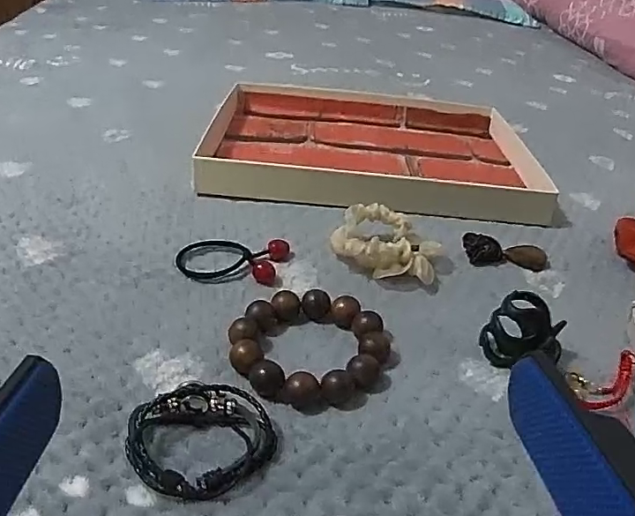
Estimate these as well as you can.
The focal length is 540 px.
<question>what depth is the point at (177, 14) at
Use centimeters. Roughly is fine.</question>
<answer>about 126 cm</answer>
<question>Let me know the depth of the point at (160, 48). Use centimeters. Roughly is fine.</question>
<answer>about 94 cm</answer>
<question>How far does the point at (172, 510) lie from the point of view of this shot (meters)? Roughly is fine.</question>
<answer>about 0.22 m</answer>
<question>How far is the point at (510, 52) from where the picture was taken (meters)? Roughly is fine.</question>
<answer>about 1.20 m</answer>
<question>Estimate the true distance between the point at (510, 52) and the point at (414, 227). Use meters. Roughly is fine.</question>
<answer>about 0.96 m</answer>
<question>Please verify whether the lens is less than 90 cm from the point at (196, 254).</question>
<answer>yes</answer>
